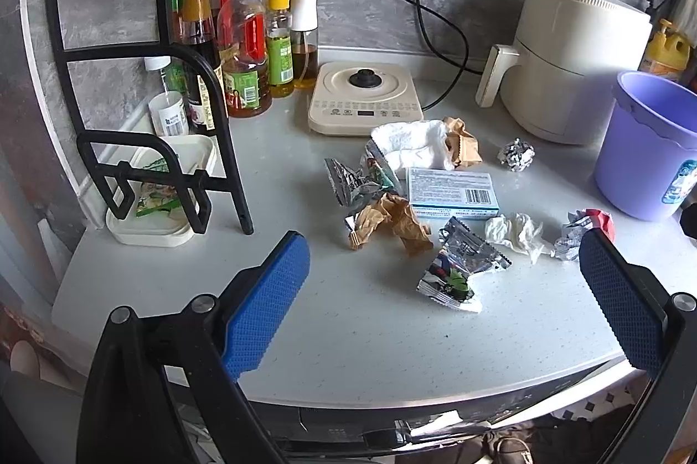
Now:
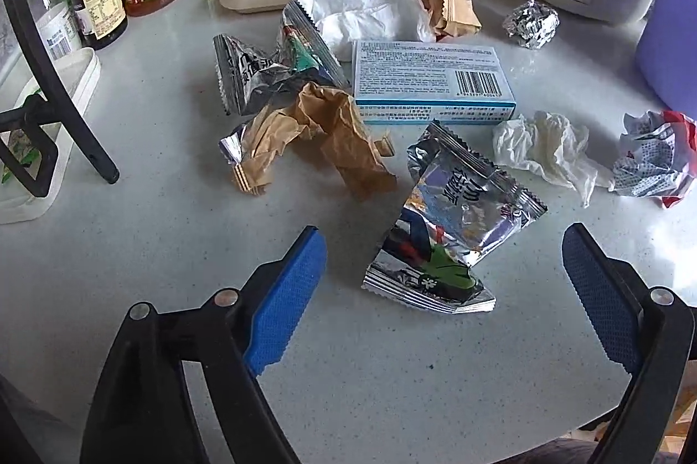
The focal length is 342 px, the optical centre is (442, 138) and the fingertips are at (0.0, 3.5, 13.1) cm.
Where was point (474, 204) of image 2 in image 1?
[472, 258]
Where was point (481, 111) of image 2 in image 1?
[479, 213]
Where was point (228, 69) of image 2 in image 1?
[338, 180]
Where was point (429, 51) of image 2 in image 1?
[450, 177]
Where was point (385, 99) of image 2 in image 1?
[426, 204]
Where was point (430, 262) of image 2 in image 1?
[450, 277]
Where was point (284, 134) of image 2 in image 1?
[376, 219]
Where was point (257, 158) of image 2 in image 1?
[363, 230]
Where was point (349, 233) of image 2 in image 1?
[405, 271]
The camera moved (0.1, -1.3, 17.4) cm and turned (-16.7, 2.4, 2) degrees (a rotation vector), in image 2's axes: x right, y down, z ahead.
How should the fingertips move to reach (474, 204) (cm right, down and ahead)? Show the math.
In image 1: (472, 258)
Lens distortion: too large to triangulate
Depth by eye ≈ 15.8 cm
Right of the camera = (x - centre x) * depth / focal length = (474 - 442) * 15.8 / 342 = 1.5 cm
Down from the camera = (y - centre y) * depth / focal length = (204 - 138) * 15.8 / 342 = 3.0 cm
From the fingertips = (right, down, depth) - fingertips = (1.5, 3.0, 15.8) - (0.0, 3.5, 13.1) = (1.5, -0.5, 2.7) cm
Would the fingertips close on that exact spot? no
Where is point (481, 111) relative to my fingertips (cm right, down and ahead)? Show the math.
In image 1: (479, 213)
Lens distortion: small
Corrected for the turn = (479, 213) rotated by (16.7, -2.4, -2) degrees = (465, 111)
Parallax in x = 465 - 481 = -16 px
Pixels from centre = 465 - 442 = 23 px
Depth = (focal length * move right - pixels from centre * move ahead) / parallax = (342 * 0.1 - 23 * 17.4) / (-16) = (34.2 - 400.2) / (-16) = -366 / (-16) = 22.9 cm
Right of the camera = (x - centre x) * depth / focal length = (481 - 442) * 22.9 / 342 = 2.6 cm
Down from the camera = (y - centre y) * depth / focal length = (111 - 138) * 22.9 / 342 = -1.8 cm
From the fingertips = (right, down, depth) - fingertips = (2.6, -1.8, 22.9) - (0.0, 3.5, 13.1) = (2.6, -5.3, 9.8) cm
Would the fingertips close on that exact spot? no
